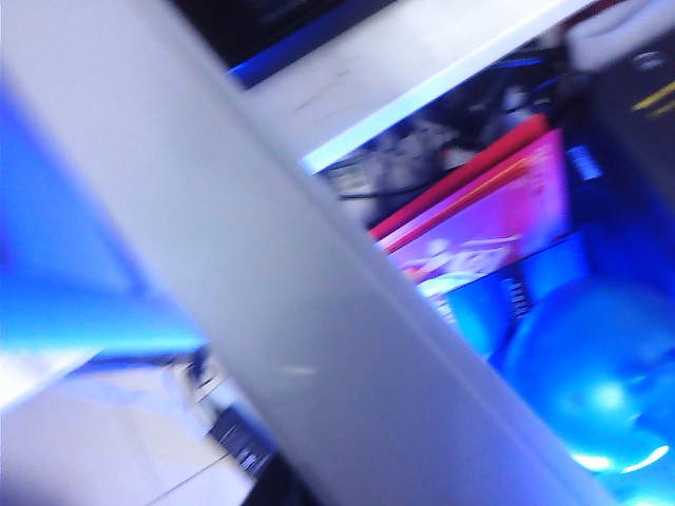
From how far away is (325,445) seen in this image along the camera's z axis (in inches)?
3.03

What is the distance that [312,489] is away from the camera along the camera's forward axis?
7.9 cm
